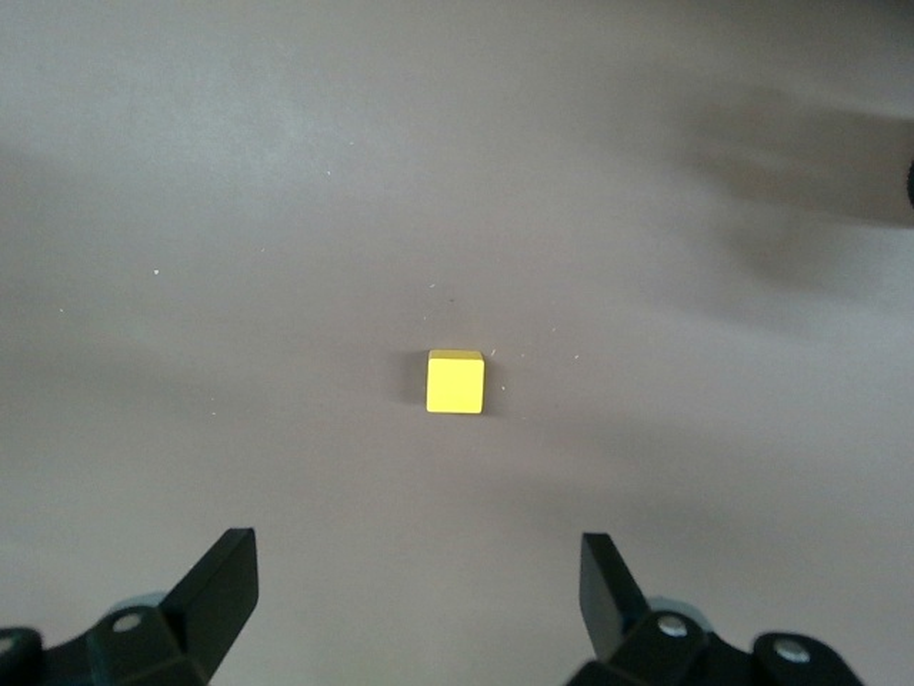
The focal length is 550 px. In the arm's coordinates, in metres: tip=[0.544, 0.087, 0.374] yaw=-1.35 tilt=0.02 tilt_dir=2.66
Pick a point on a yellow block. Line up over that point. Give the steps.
Yellow block: pixel (457, 380)
Where the gripper would land: (448, 364)
Offset right in the picture ≈ 0.008 m
Offset up in the picture ≈ -0.015 m
Picture right, in the arm's axes = (cos(yaw), sin(yaw)) = (cos(-1.35), sin(-1.35)) = (0.219, -0.976)
Picture up, in the arm's axes = (-sin(yaw), cos(yaw)) = (0.976, 0.219)
Move = offset right * picture right + offset up * picture up = 0.008 * (0.219, -0.976) + (-0.015) * (0.976, 0.219) = (-0.013, -0.011) m
Target = tip + move = (0.544, 0.087) + (-0.013, -0.011) = (0.531, 0.076) m
Length of the move = sqrt((-0.013)^2 + (-0.011)^2) = 0.017 m
Lined up before moving (within 0.02 m)? 0.017 < 0.02, so yes
